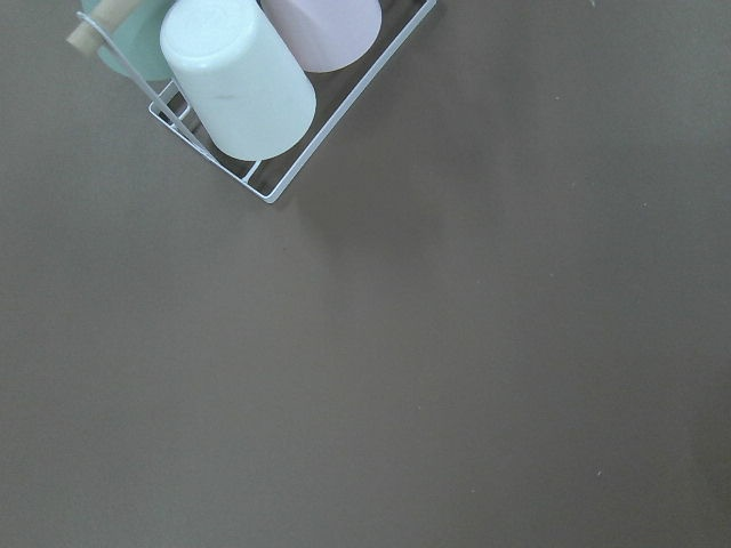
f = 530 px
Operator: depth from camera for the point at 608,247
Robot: 403 mm
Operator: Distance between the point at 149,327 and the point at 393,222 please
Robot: 210 mm
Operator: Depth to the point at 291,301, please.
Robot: 414 mm
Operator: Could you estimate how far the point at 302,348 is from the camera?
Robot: 407 mm
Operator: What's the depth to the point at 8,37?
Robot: 474 mm
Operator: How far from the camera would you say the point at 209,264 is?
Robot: 424 mm
